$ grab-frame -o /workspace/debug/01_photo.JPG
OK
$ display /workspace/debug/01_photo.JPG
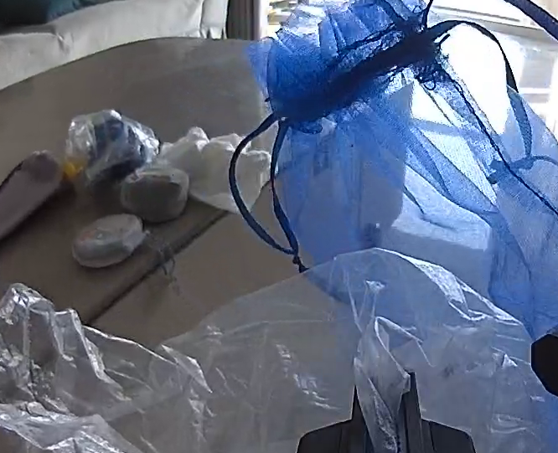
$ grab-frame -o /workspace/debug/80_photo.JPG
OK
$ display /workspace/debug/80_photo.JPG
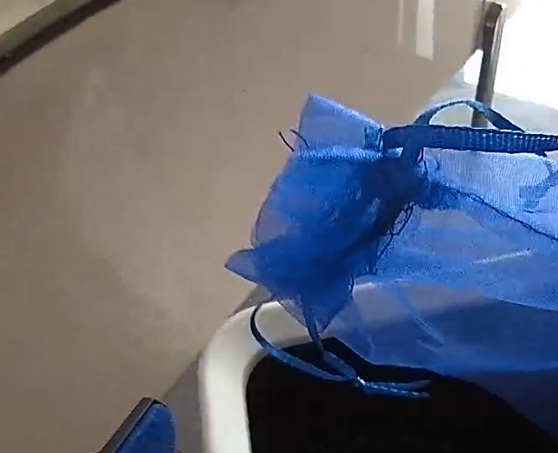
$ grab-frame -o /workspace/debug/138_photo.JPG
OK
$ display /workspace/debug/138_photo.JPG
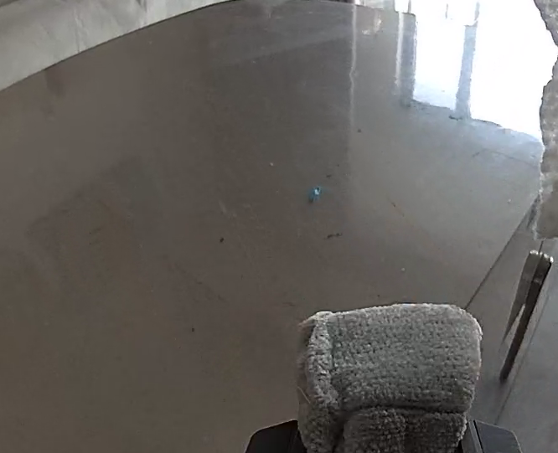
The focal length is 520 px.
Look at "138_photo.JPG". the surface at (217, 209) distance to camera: 0.342 metres
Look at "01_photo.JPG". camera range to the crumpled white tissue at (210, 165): 0.427 metres
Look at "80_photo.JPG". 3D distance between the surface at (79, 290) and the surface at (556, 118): 0.761 metres
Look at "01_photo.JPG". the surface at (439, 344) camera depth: 0.113 metres
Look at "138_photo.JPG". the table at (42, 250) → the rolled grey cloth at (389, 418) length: 0.308 metres
